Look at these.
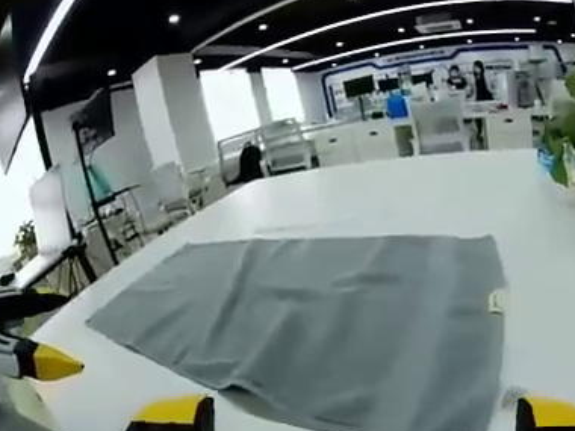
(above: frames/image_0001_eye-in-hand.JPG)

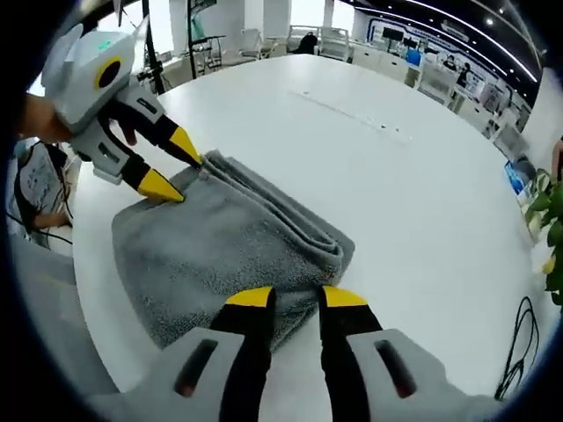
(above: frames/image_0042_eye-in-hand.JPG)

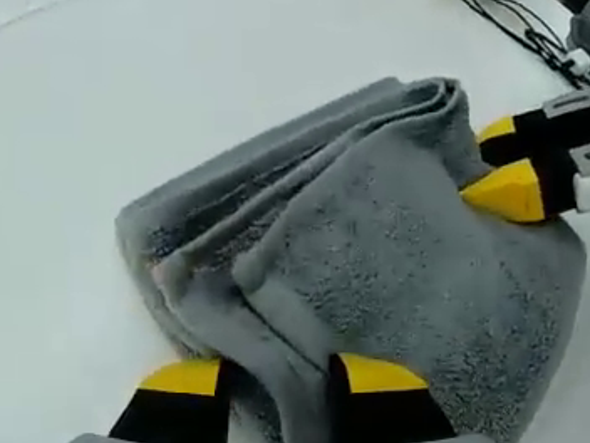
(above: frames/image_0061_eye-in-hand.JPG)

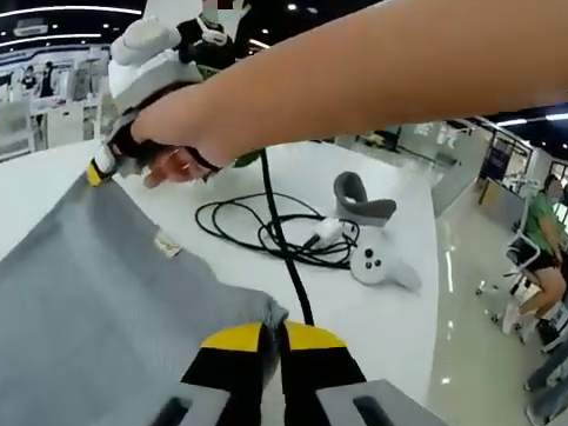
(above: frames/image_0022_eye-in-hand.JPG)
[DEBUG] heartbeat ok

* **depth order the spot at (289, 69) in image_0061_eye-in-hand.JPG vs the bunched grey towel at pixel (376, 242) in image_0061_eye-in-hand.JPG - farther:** the spot at (289, 69) in image_0061_eye-in-hand.JPG
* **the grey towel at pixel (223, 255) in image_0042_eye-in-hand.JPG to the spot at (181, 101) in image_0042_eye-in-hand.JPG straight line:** 0.49 m
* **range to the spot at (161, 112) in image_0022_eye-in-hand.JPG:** 0.17 m
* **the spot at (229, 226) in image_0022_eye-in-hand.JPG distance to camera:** 0.45 m
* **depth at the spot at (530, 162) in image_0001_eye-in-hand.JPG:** 0.71 m
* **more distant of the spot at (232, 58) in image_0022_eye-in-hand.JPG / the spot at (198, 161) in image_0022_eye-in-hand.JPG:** the spot at (232, 58) in image_0022_eye-in-hand.JPG
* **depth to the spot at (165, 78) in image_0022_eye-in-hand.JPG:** 0.18 m
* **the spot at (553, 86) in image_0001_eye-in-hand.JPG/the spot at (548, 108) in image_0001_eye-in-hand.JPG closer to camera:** the spot at (548, 108) in image_0001_eye-in-hand.JPG
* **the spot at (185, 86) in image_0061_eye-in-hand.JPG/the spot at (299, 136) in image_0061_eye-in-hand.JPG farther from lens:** the spot at (185, 86) in image_0061_eye-in-hand.JPG
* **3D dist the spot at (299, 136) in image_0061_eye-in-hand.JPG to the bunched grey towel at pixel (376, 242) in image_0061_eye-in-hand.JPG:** 0.06 m
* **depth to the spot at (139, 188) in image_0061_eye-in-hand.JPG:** 0.16 m
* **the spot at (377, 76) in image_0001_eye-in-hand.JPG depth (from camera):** 5.87 m
